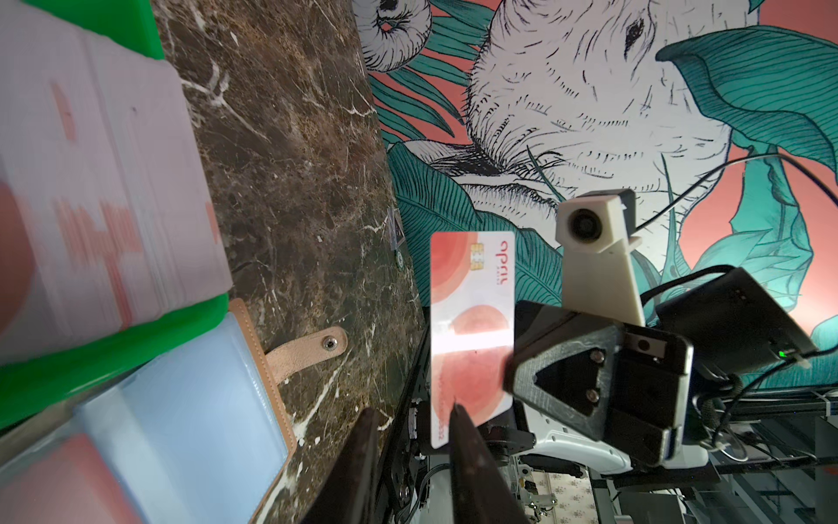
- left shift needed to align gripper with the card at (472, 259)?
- no
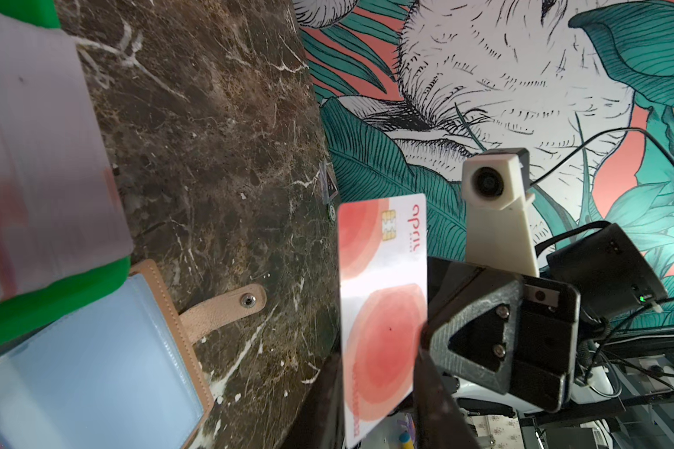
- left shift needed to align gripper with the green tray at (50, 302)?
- yes
